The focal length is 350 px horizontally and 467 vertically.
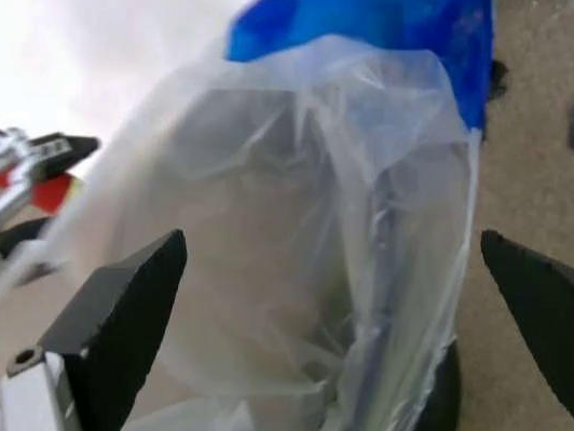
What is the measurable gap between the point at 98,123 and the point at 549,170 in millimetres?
734

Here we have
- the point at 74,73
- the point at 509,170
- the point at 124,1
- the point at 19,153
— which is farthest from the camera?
the point at 74,73

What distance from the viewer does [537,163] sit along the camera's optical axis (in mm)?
360

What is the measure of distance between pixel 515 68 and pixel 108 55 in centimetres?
58.7

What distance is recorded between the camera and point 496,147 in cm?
39.0

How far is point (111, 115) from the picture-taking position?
673 millimetres

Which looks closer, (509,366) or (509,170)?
(509,366)

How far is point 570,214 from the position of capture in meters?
0.328

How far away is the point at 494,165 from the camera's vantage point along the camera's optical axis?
0.385 metres

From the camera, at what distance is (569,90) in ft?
1.193

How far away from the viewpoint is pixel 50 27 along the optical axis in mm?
544

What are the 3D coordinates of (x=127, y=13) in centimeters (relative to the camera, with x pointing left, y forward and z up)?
(23.3, 52.1, 22.1)

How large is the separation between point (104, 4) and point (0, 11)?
0.161 meters

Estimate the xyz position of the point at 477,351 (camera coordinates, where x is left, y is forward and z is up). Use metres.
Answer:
(-0.189, 0.334, -0.101)

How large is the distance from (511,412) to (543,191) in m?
0.169

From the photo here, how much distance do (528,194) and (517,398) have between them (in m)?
0.156

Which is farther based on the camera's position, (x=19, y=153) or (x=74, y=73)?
(x=74, y=73)

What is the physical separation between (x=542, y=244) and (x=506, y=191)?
5.6cm

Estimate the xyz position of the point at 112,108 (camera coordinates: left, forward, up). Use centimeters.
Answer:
(32.5, 66.0, 14.9)

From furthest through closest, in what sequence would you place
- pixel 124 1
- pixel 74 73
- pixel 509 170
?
pixel 74 73 > pixel 124 1 > pixel 509 170

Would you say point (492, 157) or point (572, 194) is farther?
point (492, 157)

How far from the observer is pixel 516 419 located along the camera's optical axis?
29.8 cm

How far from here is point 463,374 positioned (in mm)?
334
